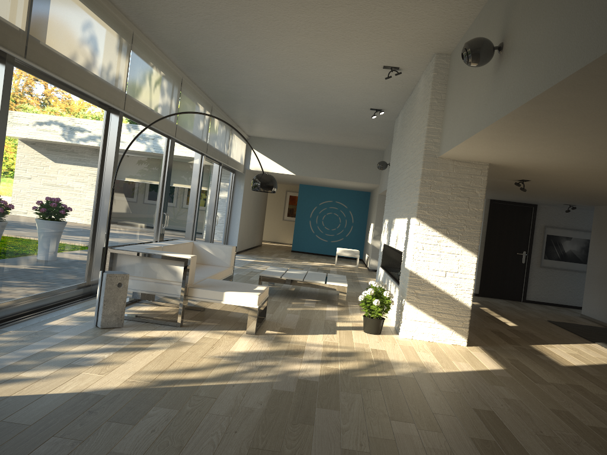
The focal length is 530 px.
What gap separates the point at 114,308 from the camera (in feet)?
14.9

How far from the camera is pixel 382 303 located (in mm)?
5656

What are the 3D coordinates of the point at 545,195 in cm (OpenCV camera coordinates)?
(381, -40, 827)

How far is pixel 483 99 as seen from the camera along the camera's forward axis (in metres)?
3.95

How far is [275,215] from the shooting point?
20.7 m

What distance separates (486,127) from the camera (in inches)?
149

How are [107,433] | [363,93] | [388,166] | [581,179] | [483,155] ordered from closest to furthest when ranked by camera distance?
[107,433]
[483,155]
[581,179]
[363,93]
[388,166]

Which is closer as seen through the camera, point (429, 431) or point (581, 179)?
point (429, 431)

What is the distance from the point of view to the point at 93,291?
5.84 meters

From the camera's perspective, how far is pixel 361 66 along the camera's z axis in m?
6.35

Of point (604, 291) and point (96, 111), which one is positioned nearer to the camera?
point (96, 111)

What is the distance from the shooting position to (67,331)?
4274mm

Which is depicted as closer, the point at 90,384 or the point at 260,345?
the point at 90,384

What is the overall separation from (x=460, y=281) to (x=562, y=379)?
1337 millimetres

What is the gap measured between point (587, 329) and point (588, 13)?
21.9 ft

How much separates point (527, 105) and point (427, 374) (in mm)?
2297

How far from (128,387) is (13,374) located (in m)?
0.69

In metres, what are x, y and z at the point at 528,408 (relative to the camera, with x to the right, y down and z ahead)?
(1.59, 1.33, 3.71)

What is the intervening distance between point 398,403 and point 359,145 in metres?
9.80

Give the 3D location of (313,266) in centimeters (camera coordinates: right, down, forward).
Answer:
(24, 111, 1275)

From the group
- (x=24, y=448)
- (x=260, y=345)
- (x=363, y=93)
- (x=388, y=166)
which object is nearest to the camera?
(x=24, y=448)

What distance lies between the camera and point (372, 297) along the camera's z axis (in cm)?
563

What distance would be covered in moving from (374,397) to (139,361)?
1.66 metres
